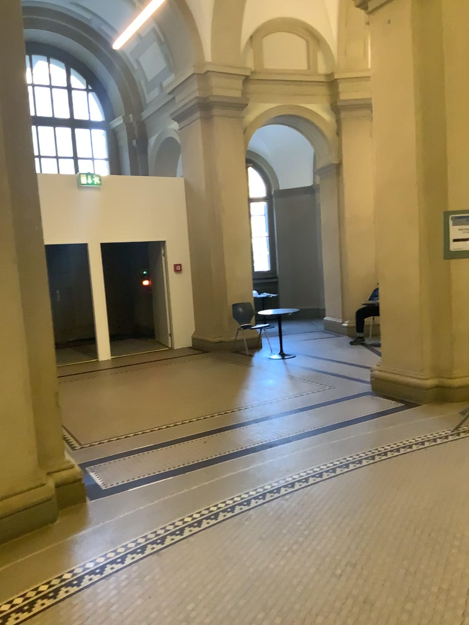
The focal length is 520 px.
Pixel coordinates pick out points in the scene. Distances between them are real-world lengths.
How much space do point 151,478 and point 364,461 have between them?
1.55 metres

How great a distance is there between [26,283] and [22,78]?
1337mm

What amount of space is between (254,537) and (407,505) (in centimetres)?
97

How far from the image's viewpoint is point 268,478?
11.9 feet

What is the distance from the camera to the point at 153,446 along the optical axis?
4.36m

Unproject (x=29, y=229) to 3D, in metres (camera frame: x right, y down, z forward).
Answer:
(-1.30, -0.48, 3.29)

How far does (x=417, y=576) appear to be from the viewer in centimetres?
244

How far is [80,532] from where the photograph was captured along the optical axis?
304cm

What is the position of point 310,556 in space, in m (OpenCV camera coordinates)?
(0.39, 1.28, 2.64)

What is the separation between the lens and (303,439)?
4344 mm

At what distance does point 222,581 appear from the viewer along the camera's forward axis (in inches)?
98.0

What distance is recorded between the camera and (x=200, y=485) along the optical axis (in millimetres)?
3574

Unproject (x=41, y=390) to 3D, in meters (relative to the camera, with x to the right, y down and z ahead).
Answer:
(-1.23, 0.54, 3.31)

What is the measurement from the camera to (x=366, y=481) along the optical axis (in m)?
3.48

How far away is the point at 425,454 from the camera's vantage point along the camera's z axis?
12.7 feet

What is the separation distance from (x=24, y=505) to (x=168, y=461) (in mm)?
1197

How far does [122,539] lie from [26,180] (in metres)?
2.25
